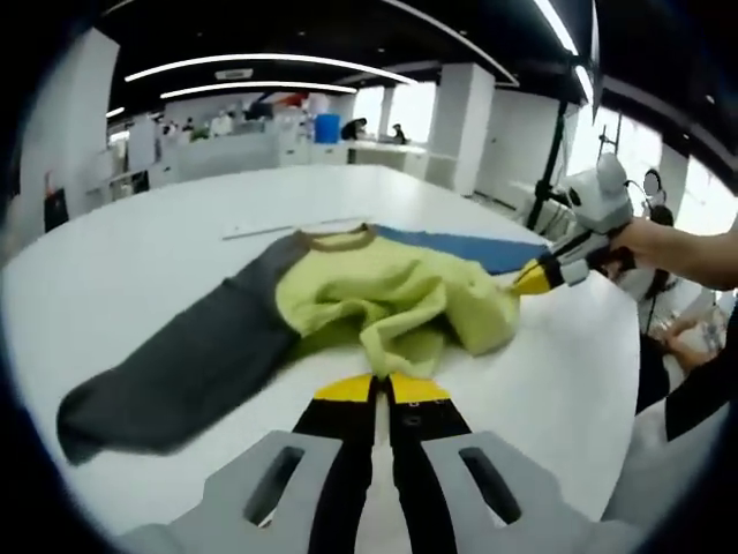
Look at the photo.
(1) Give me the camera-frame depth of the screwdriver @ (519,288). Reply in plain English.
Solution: I can't find the screwdriver in this picture.
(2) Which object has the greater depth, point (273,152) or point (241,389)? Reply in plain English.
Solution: Point (273,152), it's more distant.
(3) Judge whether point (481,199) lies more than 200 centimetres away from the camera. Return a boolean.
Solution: True
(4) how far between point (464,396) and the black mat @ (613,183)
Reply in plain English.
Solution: I can't answer that: there isn't a black mat in the photo.
